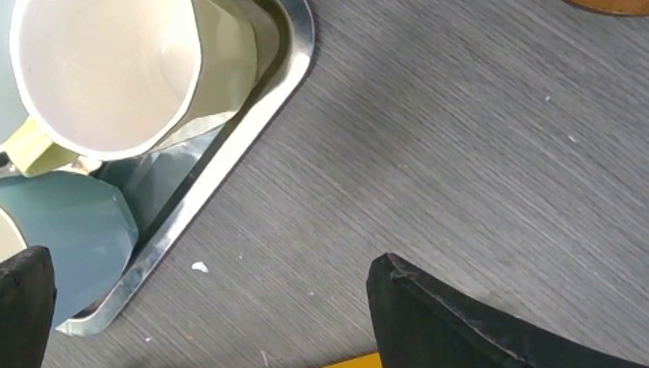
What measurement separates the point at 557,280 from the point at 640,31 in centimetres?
11.8

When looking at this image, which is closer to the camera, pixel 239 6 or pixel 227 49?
pixel 227 49

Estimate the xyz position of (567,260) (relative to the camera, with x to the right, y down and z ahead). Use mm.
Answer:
(113, 37, 302)

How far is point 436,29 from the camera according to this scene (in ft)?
0.97

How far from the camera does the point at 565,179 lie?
0.30m

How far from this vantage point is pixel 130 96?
0.26 m

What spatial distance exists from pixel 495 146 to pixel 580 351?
0.710 ft

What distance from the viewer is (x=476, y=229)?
0.31 meters

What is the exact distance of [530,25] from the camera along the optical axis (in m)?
0.29

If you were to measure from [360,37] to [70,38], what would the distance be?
0.467 feet

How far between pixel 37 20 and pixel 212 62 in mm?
74

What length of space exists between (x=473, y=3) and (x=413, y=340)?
0.701ft

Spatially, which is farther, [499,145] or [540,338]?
[499,145]

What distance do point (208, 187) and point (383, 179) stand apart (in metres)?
0.10

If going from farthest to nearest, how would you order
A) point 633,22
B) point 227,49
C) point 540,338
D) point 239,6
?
point 239,6 > point 633,22 > point 227,49 > point 540,338

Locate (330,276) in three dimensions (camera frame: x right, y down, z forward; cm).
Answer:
(0.2, 5.1, 32.6)

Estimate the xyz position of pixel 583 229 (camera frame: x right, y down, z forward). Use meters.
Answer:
(0.119, 0.021, 0.298)

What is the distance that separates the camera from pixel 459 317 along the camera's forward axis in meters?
0.10

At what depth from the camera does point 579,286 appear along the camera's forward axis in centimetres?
30.3

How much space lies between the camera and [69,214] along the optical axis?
26.9 cm

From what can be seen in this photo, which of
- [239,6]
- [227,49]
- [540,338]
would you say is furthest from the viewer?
[239,6]

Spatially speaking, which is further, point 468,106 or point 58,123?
point 468,106

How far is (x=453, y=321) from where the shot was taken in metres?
0.10
